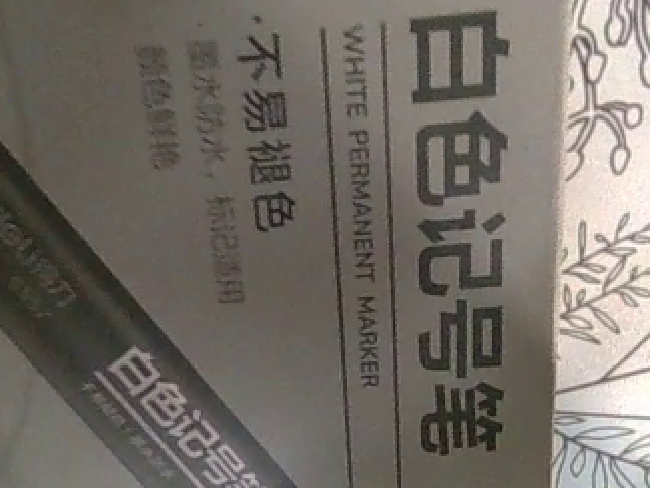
Would the box at (193, 215) be more than 0.052 metres from the camera in this shot? Answer in JSON.
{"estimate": true}

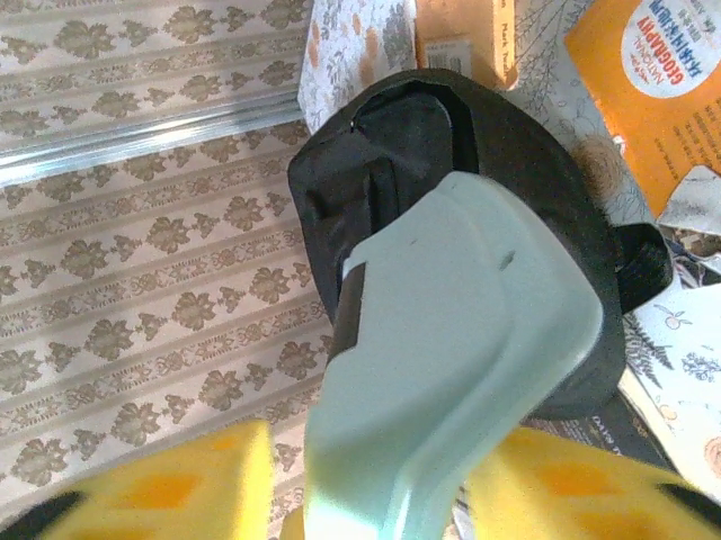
Would the orange geography book at (665, 68) be more than 0.3 metres from the camera in this shot? Answer in JSON.
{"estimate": false}

